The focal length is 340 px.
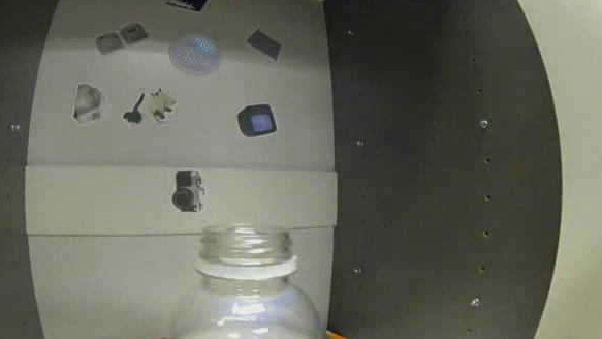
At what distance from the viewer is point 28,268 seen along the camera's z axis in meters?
0.222

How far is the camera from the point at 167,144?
1.023 ft

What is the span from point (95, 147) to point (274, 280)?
0.260 m

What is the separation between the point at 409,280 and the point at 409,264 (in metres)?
0.019

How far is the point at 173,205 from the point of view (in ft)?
0.993

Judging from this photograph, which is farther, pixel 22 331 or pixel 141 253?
pixel 141 253

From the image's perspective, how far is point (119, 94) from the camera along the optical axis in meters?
0.294

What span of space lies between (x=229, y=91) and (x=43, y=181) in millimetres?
227

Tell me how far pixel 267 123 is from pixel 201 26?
159mm

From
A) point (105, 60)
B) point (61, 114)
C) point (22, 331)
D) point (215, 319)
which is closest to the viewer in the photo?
point (215, 319)

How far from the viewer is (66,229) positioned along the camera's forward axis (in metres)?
0.250

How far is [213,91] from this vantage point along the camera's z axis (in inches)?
13.61

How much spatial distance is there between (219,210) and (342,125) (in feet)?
0.627

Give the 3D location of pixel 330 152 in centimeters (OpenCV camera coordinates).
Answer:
(3.8, -2.4, 41.1)

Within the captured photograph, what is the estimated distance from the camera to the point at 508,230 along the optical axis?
0.709 ft

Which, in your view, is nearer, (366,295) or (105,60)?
(105,60)

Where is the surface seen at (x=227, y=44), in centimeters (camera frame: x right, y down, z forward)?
(-8.2, -17.1, 36.4)

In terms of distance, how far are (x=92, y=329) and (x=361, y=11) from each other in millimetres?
519

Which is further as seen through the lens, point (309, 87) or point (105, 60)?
point (309, 87)

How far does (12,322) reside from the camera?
0.159m

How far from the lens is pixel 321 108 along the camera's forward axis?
0.414 metres

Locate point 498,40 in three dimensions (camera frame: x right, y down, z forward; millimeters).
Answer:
(169, -121, 220)

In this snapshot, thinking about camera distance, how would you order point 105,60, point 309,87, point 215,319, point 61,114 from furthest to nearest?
point 309,87 → point 105,60 → point 61,114 → point 215,319
